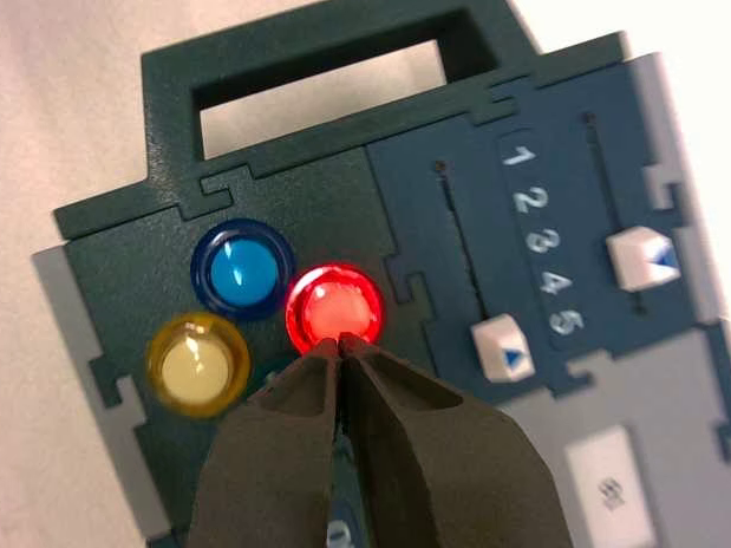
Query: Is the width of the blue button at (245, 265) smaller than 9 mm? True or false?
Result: false
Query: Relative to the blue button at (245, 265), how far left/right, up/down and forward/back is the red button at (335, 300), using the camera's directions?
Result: right by 28 mm, then down by 11 mm, then forward by 5 mm
